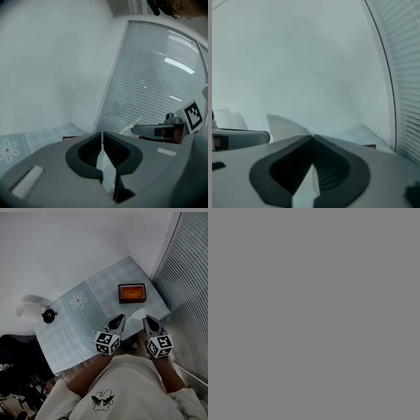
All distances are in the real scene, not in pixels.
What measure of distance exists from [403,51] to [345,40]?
1.334 ft

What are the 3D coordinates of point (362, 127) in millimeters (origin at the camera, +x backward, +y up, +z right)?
(-656, -169, 317)

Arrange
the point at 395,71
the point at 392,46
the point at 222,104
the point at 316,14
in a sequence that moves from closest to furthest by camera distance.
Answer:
the point at 392,46 < the point at 395,71 < the point at 316,14 < the point at 222,104

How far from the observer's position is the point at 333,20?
0.53m

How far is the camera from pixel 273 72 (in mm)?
595

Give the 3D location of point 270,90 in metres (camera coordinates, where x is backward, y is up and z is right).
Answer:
(-0.621, 0.085, -0.302)

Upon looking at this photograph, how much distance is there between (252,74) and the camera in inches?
23.29

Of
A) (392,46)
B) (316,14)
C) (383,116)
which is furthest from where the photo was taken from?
(316,14)

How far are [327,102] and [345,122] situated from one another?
19.3cm

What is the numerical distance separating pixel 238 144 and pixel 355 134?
628 millimetres

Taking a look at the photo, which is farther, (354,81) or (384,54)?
(354,81)

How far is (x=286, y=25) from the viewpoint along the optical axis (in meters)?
0.52

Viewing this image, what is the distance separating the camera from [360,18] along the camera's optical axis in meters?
0.33

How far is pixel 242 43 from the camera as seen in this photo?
53.7cm

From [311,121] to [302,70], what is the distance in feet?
1.14

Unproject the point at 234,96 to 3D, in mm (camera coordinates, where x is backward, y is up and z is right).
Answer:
(-621, 35, -610)

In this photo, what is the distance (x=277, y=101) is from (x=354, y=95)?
1.701 ft

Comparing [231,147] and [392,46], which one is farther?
[392,46]

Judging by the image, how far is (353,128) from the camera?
692mm

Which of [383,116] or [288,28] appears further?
[288,28]

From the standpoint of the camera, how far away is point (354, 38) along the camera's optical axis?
1.454 ft

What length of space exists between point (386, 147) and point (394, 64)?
39.5 centimetres

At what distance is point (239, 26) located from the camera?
50.2 centimetres
